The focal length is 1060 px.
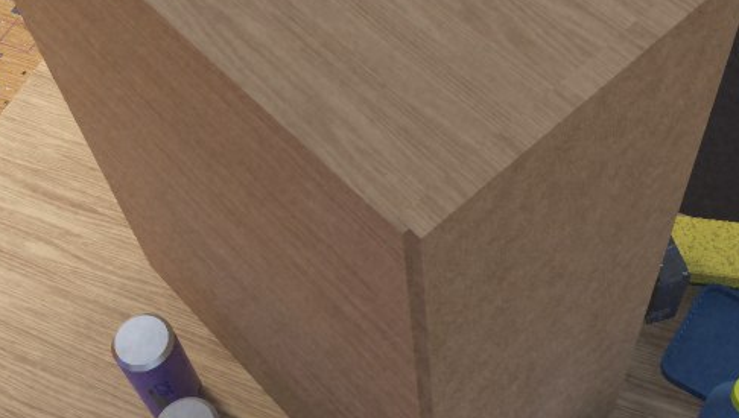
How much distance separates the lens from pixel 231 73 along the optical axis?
460 millimetres

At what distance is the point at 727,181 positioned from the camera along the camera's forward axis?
1.514m

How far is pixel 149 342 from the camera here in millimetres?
885

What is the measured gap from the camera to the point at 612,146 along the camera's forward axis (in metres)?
0.497

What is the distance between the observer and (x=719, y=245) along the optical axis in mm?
1012

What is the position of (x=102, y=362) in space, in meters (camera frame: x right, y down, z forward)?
(-0.257, 0.147, 1.027)

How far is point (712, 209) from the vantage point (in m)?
1.583

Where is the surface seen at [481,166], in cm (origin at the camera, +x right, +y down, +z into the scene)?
(4.5, -1.7, 42.4)

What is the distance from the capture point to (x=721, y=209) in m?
1.574

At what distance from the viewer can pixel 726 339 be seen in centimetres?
98.7

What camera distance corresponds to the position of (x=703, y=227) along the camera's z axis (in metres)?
1.024

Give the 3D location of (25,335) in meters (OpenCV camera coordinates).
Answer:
(-0.338, 0.124, 1.049)
